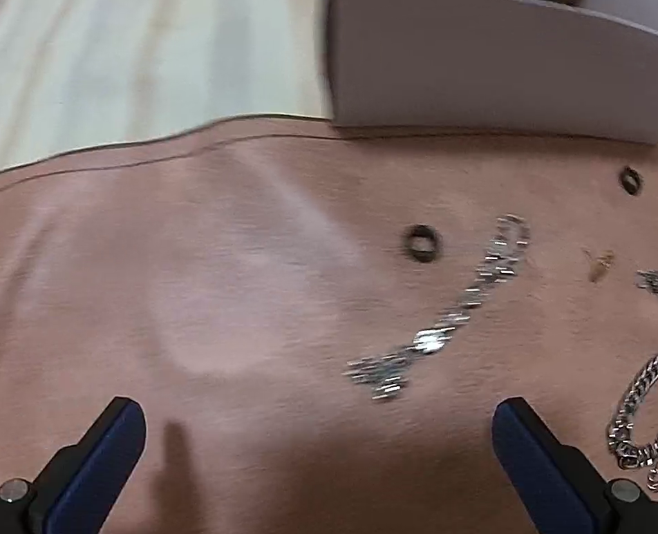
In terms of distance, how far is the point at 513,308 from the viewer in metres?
0.139

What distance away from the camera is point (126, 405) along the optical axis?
99 mm

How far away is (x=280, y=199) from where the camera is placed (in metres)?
0.152

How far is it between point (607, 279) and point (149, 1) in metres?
0.278

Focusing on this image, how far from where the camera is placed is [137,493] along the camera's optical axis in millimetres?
115

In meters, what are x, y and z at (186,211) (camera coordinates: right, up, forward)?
(-0.053, 0.021, 0.150)

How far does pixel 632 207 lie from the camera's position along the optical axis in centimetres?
15.6

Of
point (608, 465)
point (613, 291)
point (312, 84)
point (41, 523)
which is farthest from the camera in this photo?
point (312, 84)

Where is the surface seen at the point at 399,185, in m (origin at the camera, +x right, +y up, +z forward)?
(0.027, 0.030, 0.155)

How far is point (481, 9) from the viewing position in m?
0.105

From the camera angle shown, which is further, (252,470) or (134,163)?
(134,163)

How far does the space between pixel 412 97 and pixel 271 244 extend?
7.5cm

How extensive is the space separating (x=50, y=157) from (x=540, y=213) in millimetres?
214

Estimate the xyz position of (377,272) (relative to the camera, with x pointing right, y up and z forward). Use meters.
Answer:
(0.016, -0.002, 0.143)

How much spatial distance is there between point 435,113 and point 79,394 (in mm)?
169

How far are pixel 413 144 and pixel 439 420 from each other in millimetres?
104

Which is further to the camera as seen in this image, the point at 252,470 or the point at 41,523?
the point at 252,470

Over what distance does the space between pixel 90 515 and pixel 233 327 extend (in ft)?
0.255

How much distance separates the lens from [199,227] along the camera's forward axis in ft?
0.486

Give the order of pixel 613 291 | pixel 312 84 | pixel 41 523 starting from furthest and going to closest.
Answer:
pixel 312 84
pixel 613 291
pixel 41 523

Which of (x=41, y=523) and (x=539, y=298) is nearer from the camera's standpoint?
(x=41, y=523)

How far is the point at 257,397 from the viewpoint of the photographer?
0.421 feet

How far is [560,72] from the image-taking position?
0.424 feet
